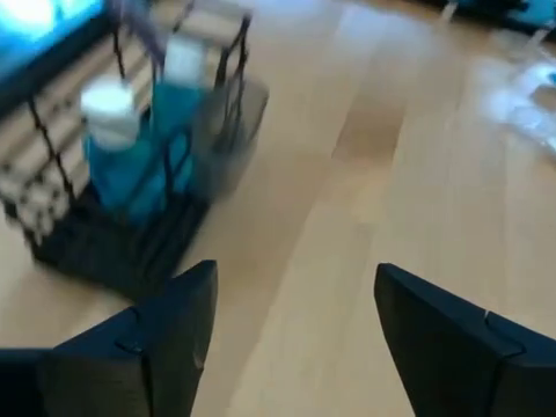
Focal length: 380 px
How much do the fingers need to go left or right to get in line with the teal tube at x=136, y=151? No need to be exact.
72 mm left
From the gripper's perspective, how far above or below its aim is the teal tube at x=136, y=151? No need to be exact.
21 mm up
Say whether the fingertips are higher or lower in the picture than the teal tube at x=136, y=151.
lower
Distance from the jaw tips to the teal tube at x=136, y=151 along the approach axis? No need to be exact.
about 88 mm
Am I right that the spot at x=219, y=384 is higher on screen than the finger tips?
no
